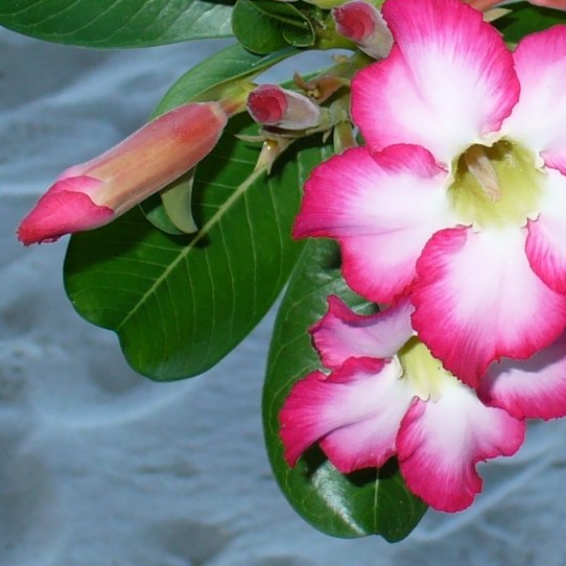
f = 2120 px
wondering how long the flower bud at pixel (x=124, y=172) is
3.4 cm.
